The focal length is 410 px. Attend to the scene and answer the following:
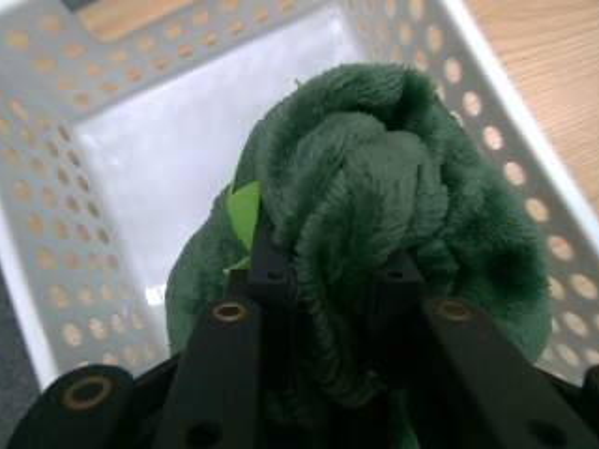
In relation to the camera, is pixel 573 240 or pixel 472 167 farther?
pixel 573 240

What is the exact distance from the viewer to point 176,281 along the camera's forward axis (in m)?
0.127

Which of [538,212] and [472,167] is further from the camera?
[538,212]

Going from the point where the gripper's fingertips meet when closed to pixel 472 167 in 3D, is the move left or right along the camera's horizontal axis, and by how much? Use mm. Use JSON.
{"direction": "right", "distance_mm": 38}

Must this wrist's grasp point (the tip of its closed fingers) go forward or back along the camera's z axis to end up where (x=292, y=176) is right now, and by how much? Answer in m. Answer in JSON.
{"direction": "back", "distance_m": 0.029}

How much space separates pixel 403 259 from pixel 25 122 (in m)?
0.166

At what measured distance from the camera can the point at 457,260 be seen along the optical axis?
0.099 metres

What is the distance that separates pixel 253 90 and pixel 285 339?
164 mm

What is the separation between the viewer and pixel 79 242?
0.164 meters

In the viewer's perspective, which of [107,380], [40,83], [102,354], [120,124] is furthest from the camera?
[120,124]

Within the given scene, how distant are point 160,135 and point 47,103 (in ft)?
0.173

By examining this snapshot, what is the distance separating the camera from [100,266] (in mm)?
172

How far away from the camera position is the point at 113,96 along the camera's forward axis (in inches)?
8.01

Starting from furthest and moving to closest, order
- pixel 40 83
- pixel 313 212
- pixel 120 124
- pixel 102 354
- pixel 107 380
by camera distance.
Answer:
pixel 120 124 > pixel 40 83 > pixel 102 354 > pixel 313 212 > pixel 107 380

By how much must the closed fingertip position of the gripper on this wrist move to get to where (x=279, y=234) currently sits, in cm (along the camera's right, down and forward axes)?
(-0.7, -0.5, -2.7)

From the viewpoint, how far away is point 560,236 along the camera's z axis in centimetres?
13.5

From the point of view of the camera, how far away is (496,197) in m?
0.096

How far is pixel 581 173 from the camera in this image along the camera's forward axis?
0.205 m

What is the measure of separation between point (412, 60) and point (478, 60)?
42 mm

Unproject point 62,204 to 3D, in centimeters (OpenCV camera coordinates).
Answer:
(-10.0, -0.8, 16.5)

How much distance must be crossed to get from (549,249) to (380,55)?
0.372 ft

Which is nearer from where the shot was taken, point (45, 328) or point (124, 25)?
point (45, 328)

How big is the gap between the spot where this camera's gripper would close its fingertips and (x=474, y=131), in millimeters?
82

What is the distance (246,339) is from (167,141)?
0.167m

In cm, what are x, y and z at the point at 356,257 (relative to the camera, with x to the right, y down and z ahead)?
(1.1, 0.6, 8.1)

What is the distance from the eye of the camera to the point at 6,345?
794 mm

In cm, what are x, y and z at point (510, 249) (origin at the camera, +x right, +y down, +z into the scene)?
(4.8, 0.6, 9.5)
